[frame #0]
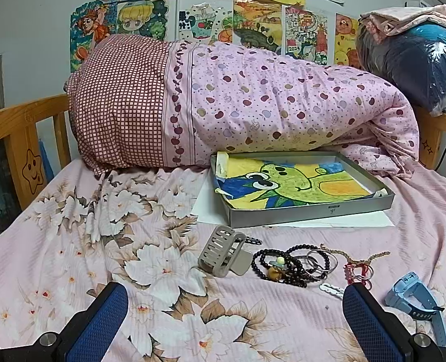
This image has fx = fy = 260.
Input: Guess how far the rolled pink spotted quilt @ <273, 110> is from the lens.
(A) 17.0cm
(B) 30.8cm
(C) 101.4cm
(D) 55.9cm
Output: D
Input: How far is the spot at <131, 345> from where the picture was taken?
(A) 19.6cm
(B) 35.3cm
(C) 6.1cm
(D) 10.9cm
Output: A
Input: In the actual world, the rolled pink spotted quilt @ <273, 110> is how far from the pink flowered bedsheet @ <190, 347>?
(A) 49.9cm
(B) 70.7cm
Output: A
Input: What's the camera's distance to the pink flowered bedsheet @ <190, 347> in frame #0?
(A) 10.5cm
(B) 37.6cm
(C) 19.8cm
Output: C
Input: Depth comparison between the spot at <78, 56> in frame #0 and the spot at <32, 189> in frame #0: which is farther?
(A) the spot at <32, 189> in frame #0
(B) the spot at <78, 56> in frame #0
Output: B
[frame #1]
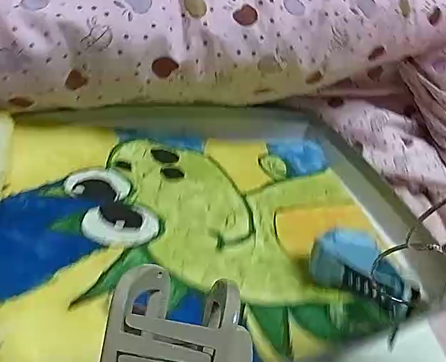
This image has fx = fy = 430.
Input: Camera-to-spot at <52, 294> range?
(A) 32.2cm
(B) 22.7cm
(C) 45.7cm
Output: B
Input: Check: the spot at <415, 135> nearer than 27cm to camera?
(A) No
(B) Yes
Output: A
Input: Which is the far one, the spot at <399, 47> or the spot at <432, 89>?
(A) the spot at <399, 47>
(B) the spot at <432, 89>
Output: B
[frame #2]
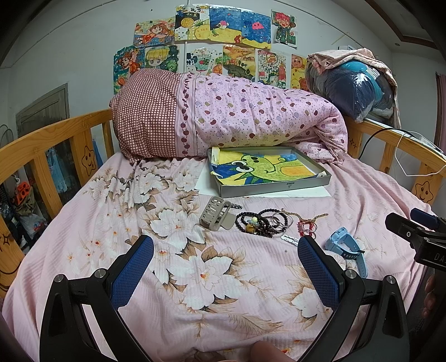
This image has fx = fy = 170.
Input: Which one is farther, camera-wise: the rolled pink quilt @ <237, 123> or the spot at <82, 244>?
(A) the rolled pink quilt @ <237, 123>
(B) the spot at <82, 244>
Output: A
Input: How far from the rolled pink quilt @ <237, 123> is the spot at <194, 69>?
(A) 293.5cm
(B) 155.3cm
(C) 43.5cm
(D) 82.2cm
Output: D
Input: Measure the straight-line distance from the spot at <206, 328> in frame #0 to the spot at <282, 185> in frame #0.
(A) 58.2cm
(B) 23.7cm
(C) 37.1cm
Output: C
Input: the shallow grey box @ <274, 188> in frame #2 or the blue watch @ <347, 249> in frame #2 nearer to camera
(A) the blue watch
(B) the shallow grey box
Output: A
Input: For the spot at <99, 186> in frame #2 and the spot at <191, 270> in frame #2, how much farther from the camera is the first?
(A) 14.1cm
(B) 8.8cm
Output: A
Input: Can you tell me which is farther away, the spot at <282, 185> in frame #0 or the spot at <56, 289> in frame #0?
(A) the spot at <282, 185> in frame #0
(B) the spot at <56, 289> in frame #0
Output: A
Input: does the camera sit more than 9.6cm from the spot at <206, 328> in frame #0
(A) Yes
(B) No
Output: A
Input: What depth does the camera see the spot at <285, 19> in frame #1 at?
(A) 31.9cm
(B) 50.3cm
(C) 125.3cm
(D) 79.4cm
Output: A
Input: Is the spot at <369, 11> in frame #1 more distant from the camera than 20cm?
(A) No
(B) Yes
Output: B
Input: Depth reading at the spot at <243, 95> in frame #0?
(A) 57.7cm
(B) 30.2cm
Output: A
